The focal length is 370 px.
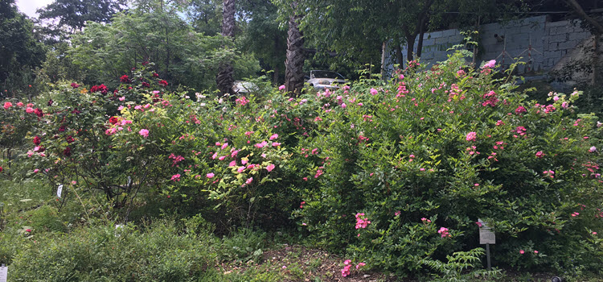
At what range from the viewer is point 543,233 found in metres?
3.01

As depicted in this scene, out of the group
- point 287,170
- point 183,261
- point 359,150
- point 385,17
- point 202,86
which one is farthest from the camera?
point 202,86

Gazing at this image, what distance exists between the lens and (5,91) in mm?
17844

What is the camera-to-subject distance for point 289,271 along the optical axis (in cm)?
310

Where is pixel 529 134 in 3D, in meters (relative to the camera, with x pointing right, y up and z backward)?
(1.92, 0.05, -3.14)

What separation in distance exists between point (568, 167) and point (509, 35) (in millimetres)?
9274

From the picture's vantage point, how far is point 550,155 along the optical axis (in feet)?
9.98

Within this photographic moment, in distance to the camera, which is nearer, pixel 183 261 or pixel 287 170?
pixel 183 261

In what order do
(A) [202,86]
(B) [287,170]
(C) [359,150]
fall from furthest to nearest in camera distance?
(A) [202,86] > (B) [287,170] > (C) [359,150]

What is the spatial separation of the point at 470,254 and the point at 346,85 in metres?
2.81

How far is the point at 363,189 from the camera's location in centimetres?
324

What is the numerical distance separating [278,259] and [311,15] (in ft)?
22.8

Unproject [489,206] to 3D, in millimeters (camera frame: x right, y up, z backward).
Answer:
(1503, -525, -2982)

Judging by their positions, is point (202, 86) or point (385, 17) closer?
point (385, 17)

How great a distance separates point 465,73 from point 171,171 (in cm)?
331

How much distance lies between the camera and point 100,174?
4352 millimetres

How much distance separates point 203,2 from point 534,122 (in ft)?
85.8

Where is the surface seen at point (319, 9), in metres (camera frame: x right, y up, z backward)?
(0.45, 3.30, -9.35)

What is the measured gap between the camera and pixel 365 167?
10.3 ft

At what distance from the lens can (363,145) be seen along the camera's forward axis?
3.29 metres

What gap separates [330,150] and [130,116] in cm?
225

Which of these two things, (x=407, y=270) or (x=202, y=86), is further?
(x=202, y=86)

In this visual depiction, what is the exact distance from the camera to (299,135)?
4527 millimetres
